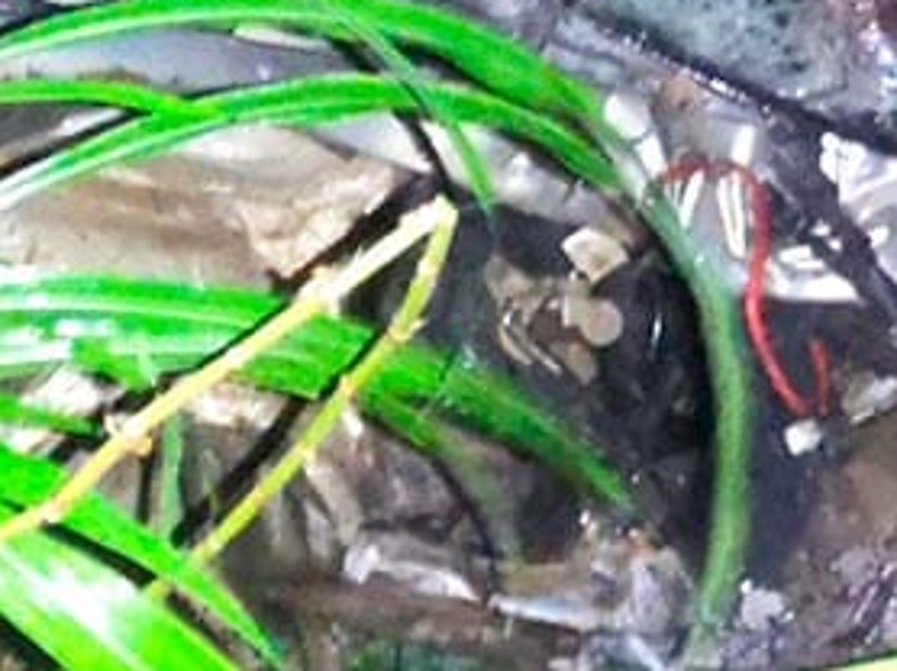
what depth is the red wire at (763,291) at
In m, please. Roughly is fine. 2.41 m.
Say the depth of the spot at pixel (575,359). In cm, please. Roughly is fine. Depth: 243 cm.
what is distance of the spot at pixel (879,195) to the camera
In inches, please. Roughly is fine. Somewhere near 97 in.
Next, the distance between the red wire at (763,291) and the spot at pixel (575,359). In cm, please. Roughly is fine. Roughly 13 cm.
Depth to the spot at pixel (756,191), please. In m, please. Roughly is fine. It's 2.39 m away.
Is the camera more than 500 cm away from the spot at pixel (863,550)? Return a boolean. False
